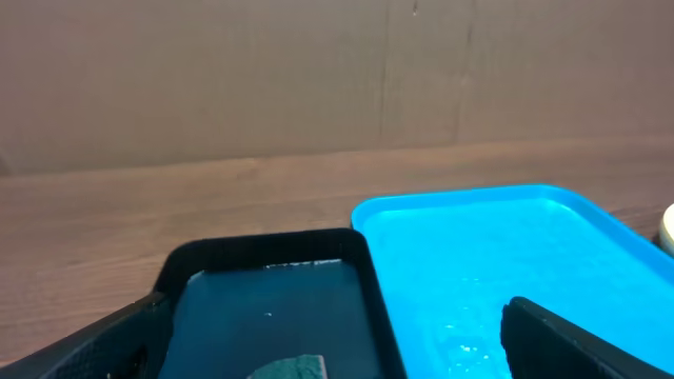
How far into the scene is point (41, 76), counting from the camera?
A. 38.5 in B. 20.5 in C. 72.3 in D. 10.9 in
B
farther from camera: point (236, 152) or point (270, 308)?
A. point (236, 152) B. point (270, 308)
A
What's the depth of point (196, 94) in this frame?
A. 22.0 in B. 10.2 in
A
